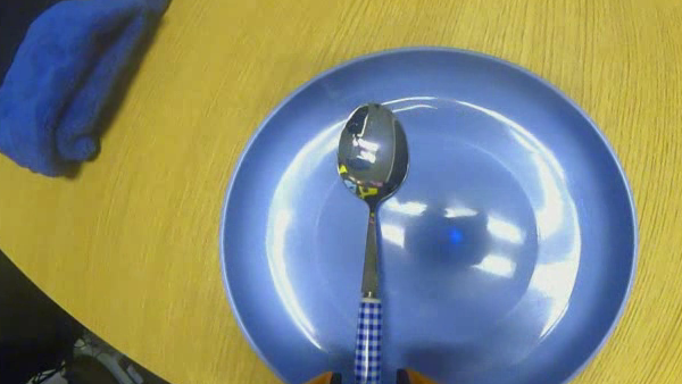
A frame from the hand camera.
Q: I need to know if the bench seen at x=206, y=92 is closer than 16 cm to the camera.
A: No.
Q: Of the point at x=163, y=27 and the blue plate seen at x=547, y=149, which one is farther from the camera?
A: The point at x=163, y=27.
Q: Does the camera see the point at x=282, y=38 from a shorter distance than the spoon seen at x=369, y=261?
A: No.
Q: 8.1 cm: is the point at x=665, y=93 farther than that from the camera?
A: Yes.
